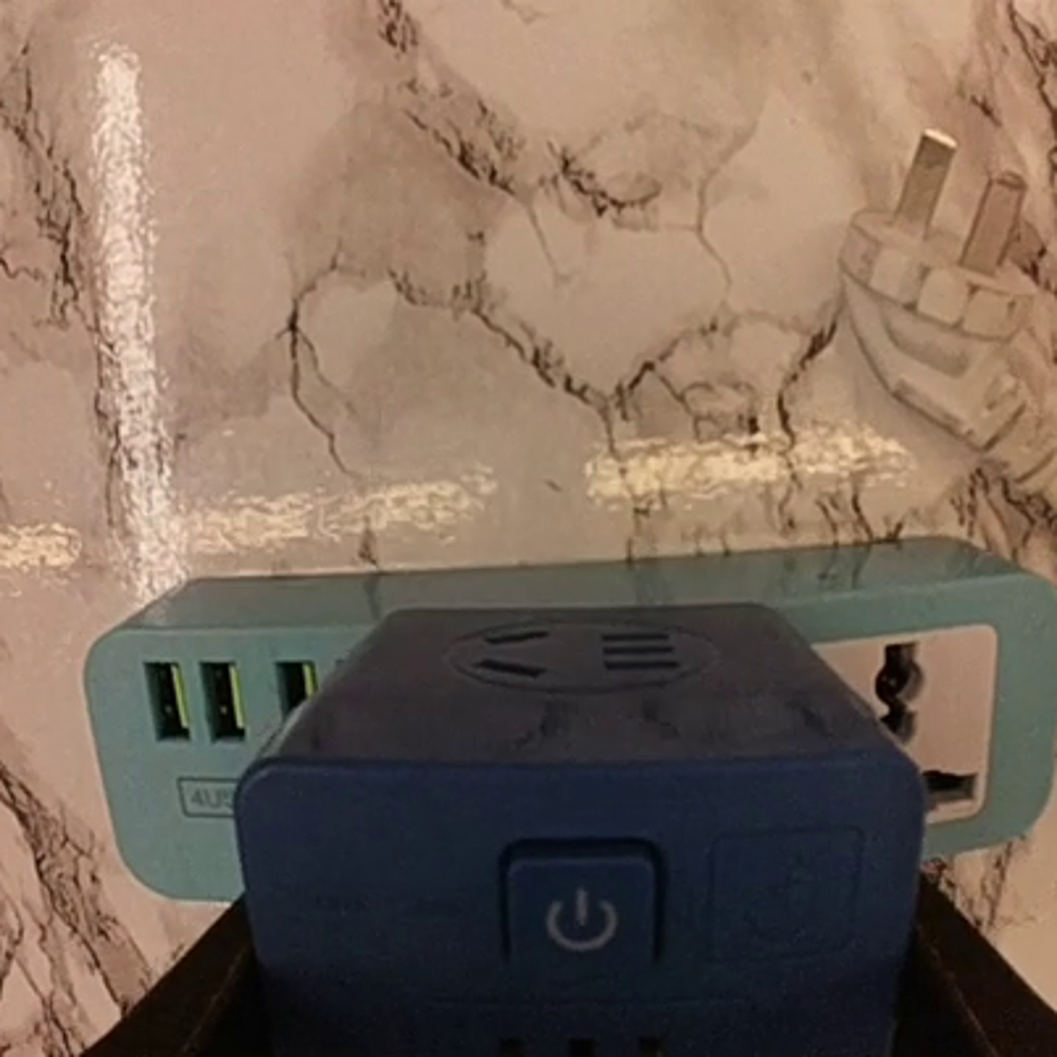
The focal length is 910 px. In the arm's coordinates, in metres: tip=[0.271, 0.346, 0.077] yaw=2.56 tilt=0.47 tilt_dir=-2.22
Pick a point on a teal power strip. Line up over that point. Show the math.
Teal power strip: at (193, 684)
Going straight down, the gripper lands at: (564, 915)
Gap right in the image ≈ -0.055 m
Gap up in the image ≈ 0.019 m
Image right, in the arm's axes = (cos(yaw), sin(yaw)) = (cos(2.56), sin(2.56)) = (-0.836, 0.549)
Image up, in the arm's axes = (-sin(yaw), cos(yaw)) = (-0.549, -0.836)
Move = gap right × image right + gap up × image up = -0.055 × (-0.836, 0.549) + 0.019 × (-0.549, -0.836) = (0.036, -0.046) m
Target = tip + move = (0.271, 0.346) + (0.036, -0.046) = (0.307, 0.300) m
Distance to move = √(0.036² + (-0.046)²) = 0.058 m
Lined up before moving (within 0.02 m)? 0.058 ≥ 0.02, so no
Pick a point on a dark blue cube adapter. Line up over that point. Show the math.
Dark blue cube adapter: at (595, 850)
Going straight down, the gripper lands at: (564, 915)
Gap right in the image ≈ 0.001 m
Gap up in the image ≈ 0.020 m
Image right, in the arm's axes = (cos(yaw), sin(yaw)) = (cos(2.56), sin(2.56)) = (-0.836, 0.549)
Image up, in the arm's axes = (-sin(yaw), cos(yaw)) = (-0.549, -0.836)
Move = gap right × image right + gap up × image up = 0.001 × (-0.836, 0.549) + 0.020 × (-0.549, -0.836) = (-0.012, -0.016) m
Target = tip + move = (0.271, 0.346) + (-0.012, -0.016) = (0.259, 0.330) m
Distance to move = √((-0.012)² + (-0.016)²) = 0.02000 m
Lined up before moving (within 0.02 m)? 0.02000 ≥ 0.02, so no
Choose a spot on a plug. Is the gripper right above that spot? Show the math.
Plug: at (934, 306)
Going straight down, the gripper lands at: (564, 915)
Gap right in the image ≈ 0.061 m
Gap up in the image ≈ 0.076 m
Image right, in the arm's axes = (cos(yaw), sin(yaw)) = (cos(2.56), sin(2.56)) = (-0.836, 0.549)
Image up, in the arm's axes = (-sin(yaw), cos(yaw)) = (-0.549, -0.836)
Move = gap right × image right + gap up × image up = 0.061 × (-0.836, 0.549) + 0.076 × (-0.549, -0.836) = (-0.093, -0.030) m
Target = tip + move = (0.271, 0.346) + (-0.093, -0.030) = (0.178, 0.316) m
Distance to move = √((-0.093)² + (-0.030)²) = 0.098 m
Lined up (within 0.02 m)? 0.098 ≥ 0.02, so no
